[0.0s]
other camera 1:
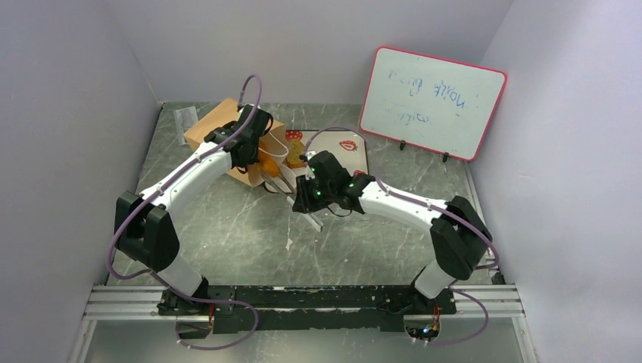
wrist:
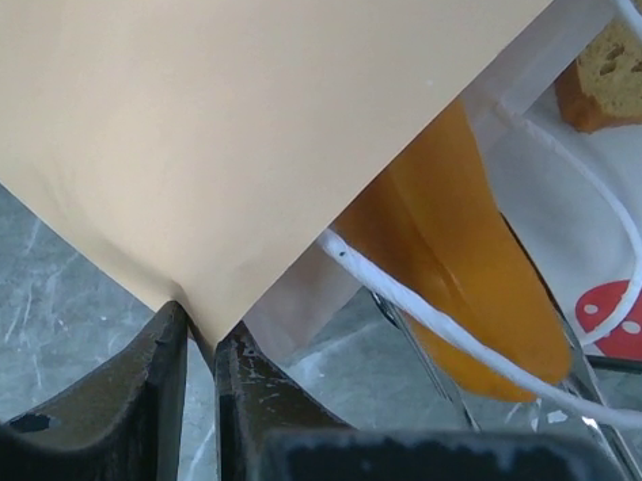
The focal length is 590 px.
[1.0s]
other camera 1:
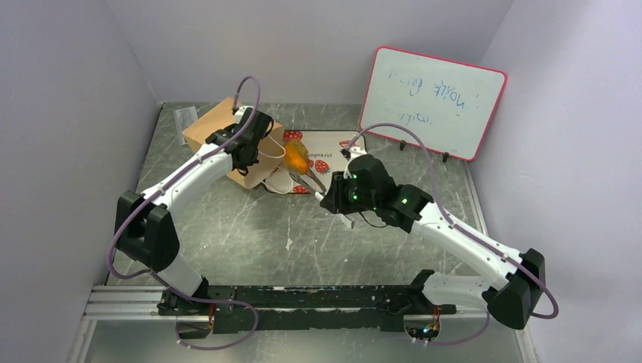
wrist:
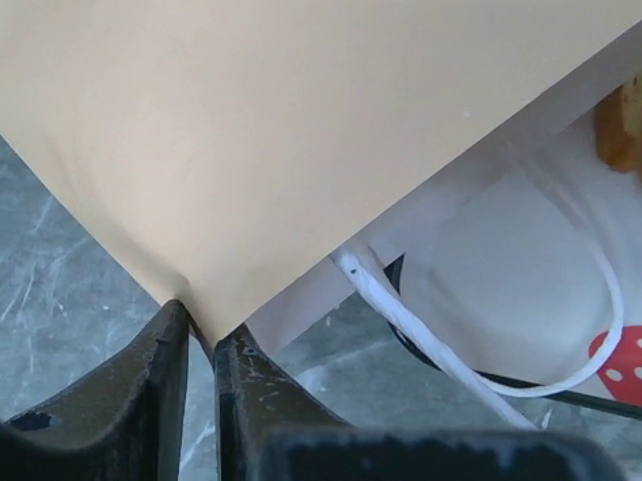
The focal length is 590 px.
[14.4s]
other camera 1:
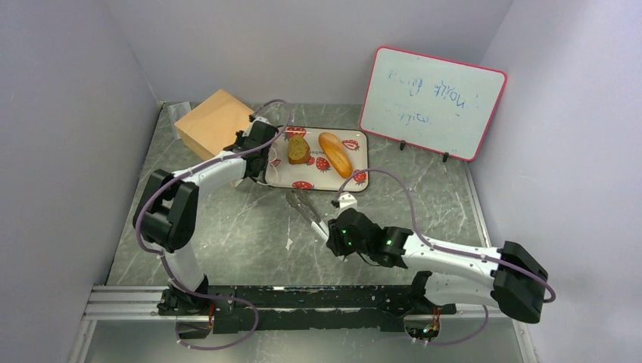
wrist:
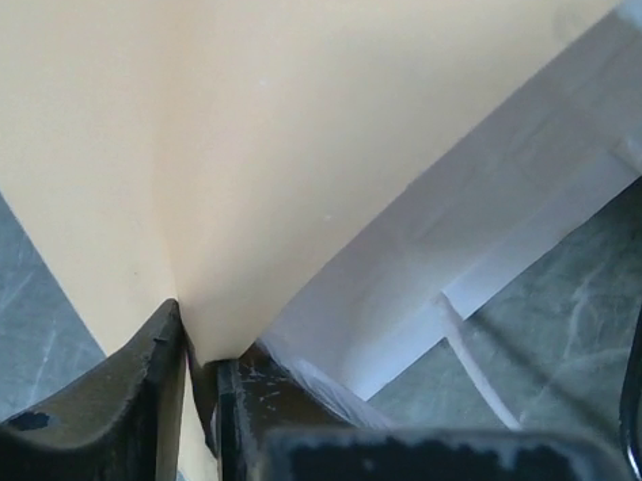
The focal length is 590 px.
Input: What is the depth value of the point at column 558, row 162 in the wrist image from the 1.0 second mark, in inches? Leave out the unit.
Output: 11.2
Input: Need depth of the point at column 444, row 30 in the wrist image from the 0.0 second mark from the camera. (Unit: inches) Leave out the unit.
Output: 4.6
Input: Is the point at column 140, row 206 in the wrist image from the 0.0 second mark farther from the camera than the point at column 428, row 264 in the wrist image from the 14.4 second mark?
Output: no
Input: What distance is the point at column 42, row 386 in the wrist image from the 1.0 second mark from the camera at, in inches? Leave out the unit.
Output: 12.3
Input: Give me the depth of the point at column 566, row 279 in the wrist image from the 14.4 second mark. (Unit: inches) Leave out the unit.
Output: 8.1
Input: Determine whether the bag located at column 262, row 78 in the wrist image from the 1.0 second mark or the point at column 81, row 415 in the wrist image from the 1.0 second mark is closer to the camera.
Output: point at column 81, row 415 in the wrist image from the 1.0 second mark
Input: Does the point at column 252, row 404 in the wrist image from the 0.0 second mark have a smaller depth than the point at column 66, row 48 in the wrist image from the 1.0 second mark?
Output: yes
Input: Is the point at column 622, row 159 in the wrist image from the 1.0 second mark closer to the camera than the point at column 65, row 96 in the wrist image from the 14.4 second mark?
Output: no
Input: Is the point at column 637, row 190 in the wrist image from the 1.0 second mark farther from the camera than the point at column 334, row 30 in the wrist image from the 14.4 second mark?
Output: yes
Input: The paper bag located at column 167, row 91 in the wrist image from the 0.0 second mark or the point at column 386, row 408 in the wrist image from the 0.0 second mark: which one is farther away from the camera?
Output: point at column 386, row 408 in the wrist image from the 0.0 second mark
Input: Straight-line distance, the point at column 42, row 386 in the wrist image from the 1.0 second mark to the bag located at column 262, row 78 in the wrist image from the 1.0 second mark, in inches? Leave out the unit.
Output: 10.4
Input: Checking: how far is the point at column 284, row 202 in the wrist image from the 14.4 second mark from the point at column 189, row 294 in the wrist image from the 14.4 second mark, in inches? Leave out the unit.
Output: 1.3
